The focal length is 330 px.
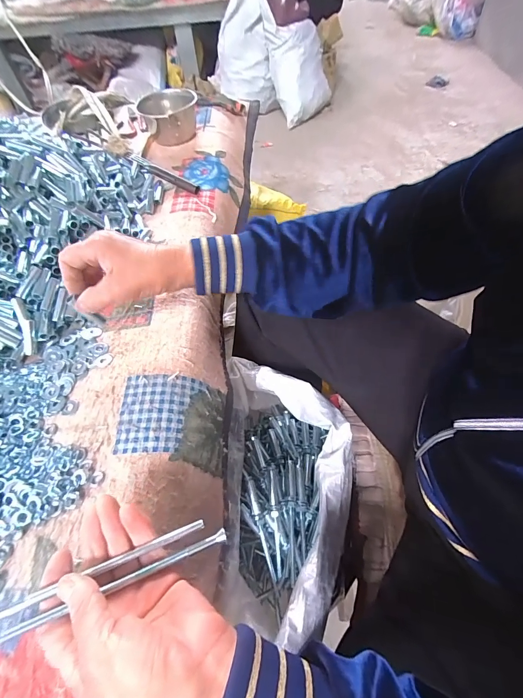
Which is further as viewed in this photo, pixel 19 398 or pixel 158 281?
pixel 19 398

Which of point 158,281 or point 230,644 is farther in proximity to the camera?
point 158,281

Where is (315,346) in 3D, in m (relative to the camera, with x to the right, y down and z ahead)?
(0.071, -0.004, 0.436)

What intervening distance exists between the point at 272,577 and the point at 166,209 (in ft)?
1.851

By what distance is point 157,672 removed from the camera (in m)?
0.167

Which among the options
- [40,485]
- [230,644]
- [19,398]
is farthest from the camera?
[19,398]

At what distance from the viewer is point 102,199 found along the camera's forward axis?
507 mm

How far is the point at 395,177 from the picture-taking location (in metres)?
1.682

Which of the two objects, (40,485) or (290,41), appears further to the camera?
(290,41)

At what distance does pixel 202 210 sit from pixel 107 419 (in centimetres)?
36.3

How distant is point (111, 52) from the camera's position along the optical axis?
5.996 feet

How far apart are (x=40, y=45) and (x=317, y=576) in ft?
8.692

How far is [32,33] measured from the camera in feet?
5.641

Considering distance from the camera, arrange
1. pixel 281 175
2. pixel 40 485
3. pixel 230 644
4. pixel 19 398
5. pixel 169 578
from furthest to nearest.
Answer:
1. pixel 281 175
2. pixel 19 398
3. pixel 40 485
4. pixel 169 578
5. pixel 230 644

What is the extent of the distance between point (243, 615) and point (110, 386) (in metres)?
0.288

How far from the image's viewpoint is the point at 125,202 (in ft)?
1.746

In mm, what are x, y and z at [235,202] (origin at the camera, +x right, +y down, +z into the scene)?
(-49, -278, 629)

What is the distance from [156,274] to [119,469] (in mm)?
186

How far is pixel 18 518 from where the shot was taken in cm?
28.4

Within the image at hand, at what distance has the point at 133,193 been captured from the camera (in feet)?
1.864

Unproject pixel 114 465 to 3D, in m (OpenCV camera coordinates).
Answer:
(-0.138, 0.110, 0.312)

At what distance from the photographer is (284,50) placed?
5.743 ft

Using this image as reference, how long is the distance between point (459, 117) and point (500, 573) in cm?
253.4
